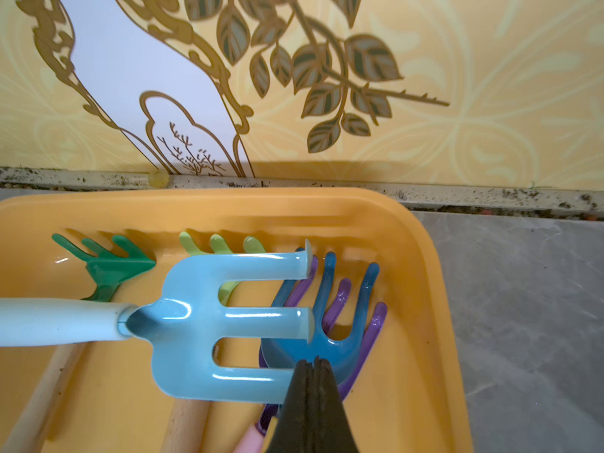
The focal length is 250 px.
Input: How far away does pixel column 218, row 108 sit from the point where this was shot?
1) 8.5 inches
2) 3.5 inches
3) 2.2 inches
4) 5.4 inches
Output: 1) 8.5 inches
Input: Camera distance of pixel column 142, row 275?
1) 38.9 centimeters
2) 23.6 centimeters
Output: 2) 23.6 centimeters
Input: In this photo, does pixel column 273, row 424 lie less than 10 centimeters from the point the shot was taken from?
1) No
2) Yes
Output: 2) Yes
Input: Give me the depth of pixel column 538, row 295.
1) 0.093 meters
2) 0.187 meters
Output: 2) 0.187 meters
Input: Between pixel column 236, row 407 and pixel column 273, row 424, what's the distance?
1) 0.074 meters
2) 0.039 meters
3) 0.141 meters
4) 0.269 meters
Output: 3) 0.141 meters
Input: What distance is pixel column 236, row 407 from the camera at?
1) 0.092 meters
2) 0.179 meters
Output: 2) 0.179 meters
